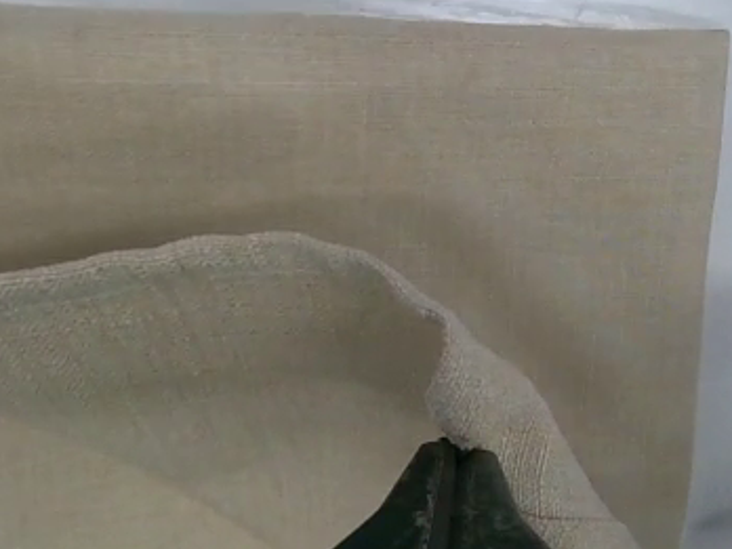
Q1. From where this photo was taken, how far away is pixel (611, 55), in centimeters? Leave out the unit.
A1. 22.9

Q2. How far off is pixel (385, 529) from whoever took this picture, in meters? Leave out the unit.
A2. 0.098

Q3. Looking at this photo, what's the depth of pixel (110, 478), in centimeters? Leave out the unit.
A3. 23.0

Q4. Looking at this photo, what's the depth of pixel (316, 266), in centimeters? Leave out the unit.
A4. 20.0

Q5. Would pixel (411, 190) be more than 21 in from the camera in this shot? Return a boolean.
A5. false

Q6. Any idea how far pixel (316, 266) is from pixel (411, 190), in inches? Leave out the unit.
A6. 1.6

